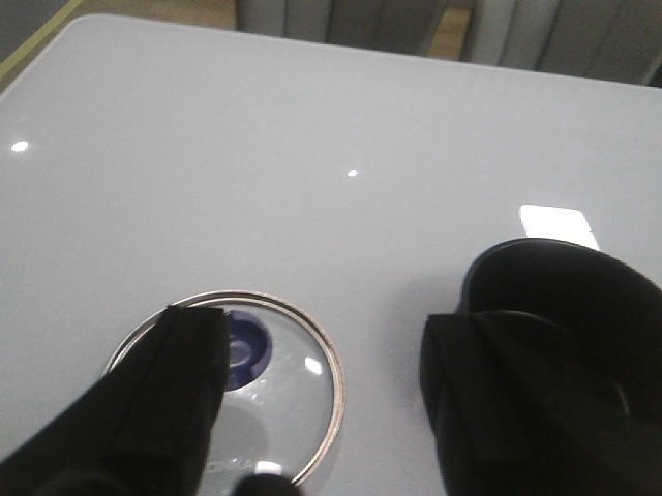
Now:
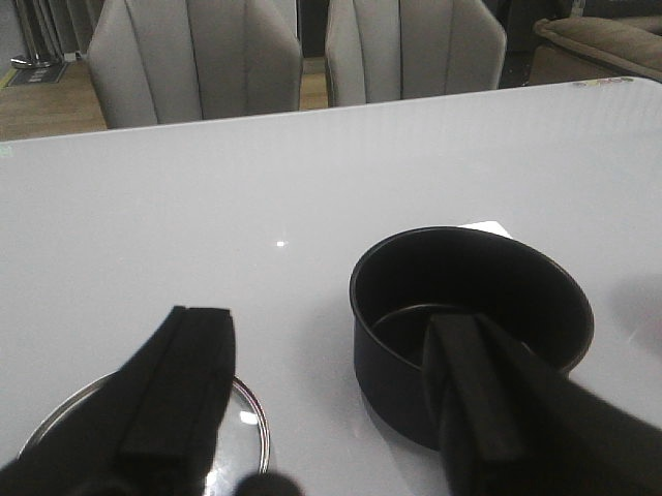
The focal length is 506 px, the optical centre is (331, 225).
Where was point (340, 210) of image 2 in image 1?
[451, 181]
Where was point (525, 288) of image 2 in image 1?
[645, 335]
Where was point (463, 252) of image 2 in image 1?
[586, 276]
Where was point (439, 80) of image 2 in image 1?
[579, 50]
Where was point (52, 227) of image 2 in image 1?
[169, 125]
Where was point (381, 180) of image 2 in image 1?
[500, 158]
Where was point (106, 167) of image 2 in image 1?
[226, 73]
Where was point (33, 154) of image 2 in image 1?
[160, 41]
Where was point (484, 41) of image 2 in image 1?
[645, 21]
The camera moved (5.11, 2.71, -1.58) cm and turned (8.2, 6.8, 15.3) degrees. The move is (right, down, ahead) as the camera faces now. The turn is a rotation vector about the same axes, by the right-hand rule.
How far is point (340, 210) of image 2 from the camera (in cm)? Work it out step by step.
Match in image 1: (451, 181)
Lens distortion: small
With the camera's turn undone = (451, 181) rotated by (-8.2, -6.8, -15.3) degrees = (383, 231)
Disparity in x = 383 - 340 = 43 px
Pixels from centre = 383 - 331 = 52 px
Depth = (focal length × move right - pixels from centre × move ahead) / disparity = (506 × 5.11 - 52 × (-1.58)) / 43 = (2585.66 - (-82.16)) / 43 = 2667.82 / 43 = 62.0 cm
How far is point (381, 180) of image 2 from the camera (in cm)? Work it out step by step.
Match in image 1: (500, 158)
Lens distortion: small
With the camera's turn undone = (500, 158) rotated by (-8.2, -6.8, -15.3) degrees = (421, 198)
Disparity in x = 421 - 381 = 40 px
Pixels from centre = 421 - 331 = 90 px
Depth = (focal length × move right - pixels from centre × move ahead) / disparity = (506 × 5.11 - 90 × (-1.58)) / 40 = (2585.66 - (-142.2)) / 40 = 2727.86 / 40 = 68.2 cm
